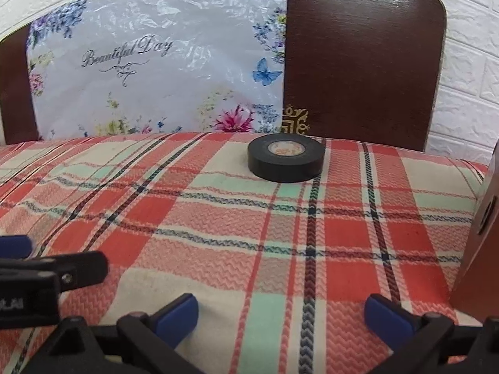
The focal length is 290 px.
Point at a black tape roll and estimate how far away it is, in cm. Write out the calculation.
Position in the image: (277, 157)
Edges: (247, 158), (323, 158)
Span in the image = 323 - 247 = 76 px
Actual span ≈ 7.1 cm
Depth = focal length * actual span / span in the image = 290 * 7.1 / 76 = 27.1 cm
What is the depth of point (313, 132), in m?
0.378
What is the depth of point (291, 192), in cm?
24.8
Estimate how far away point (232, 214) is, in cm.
21.8
